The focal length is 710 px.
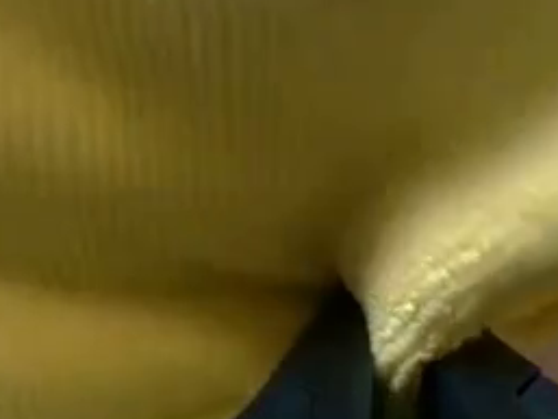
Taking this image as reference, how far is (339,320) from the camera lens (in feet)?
0.295

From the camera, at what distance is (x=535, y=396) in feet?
0.224

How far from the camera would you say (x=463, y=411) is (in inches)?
2.64

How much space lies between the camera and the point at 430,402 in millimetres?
77

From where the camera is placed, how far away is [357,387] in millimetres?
72

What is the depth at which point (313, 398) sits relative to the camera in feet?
0.230

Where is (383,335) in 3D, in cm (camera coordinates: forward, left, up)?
(8.2, -1.2, -1.5)

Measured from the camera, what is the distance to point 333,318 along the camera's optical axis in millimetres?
94

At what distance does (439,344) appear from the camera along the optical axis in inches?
3.15
